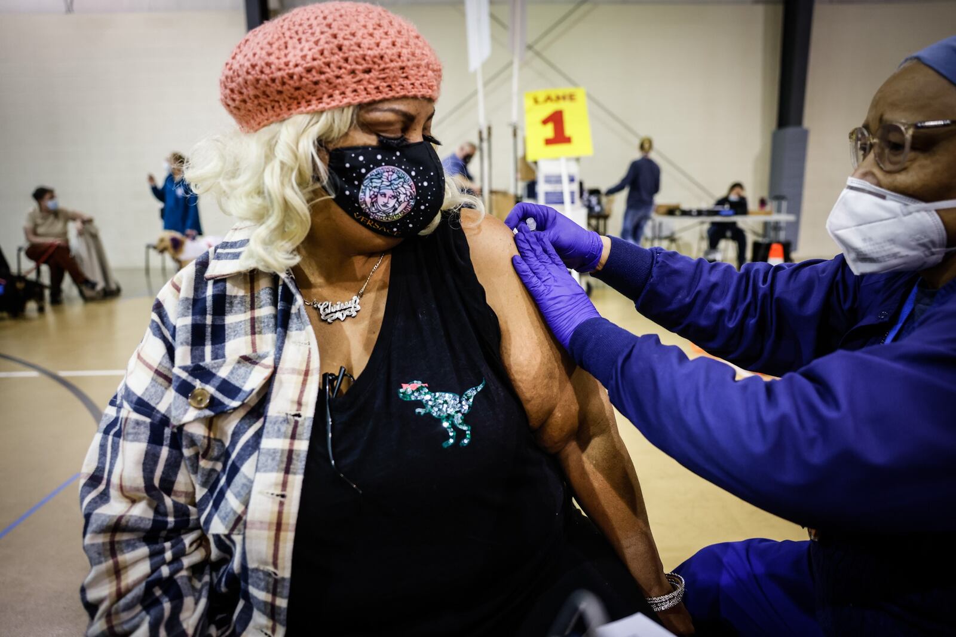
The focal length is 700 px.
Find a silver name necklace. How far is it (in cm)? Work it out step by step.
Location: (343, 306)
Endpoints: (321, 318), (385, 257)
Span in the image = √((385 - 321)² + (318 - 257)²) = 88 px
Physical span ≈ 10.5 cm
Depth = focal length · physical span / span in the image = 700 · 10.5 / 88 = 83.5 cm
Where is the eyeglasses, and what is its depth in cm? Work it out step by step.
Location: (329, 395)
Endpoints: (331, 372), (359, 495)
Span in the image = √((359 - 331)² + (495 - 372)²) = 126 px
Physical span ≈ 13.9 cm
Depth = focal length · physical span / span in the image = 700 · 13.9 / 126 = 77.2 cm
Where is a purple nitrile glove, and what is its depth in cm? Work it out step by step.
Location: (552, 285)
Endpoints: (519, 227), (576, 328)
Span in the image = √((576 - 519)² + (328 - 227)²) = 116 px
Physical span ≈ 14.2 cm
Depth = focal length · physical span / span in the image = 700 · 14.2 / 116 = 85.7 cm
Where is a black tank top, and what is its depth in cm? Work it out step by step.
Location: (440, 482)
Endpoints: (414, 241), (454, 634)
Span in the image = √((454 - 414)² + (634 - 241)²) = 395 px
Physical span ≈ 43.3 cm
Depth = focal length · physical span / span in the image = 700 · 43.3 / 395 = 76.7 cm
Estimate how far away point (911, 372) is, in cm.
58.2
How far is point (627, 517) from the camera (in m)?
0.875
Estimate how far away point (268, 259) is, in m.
0.752
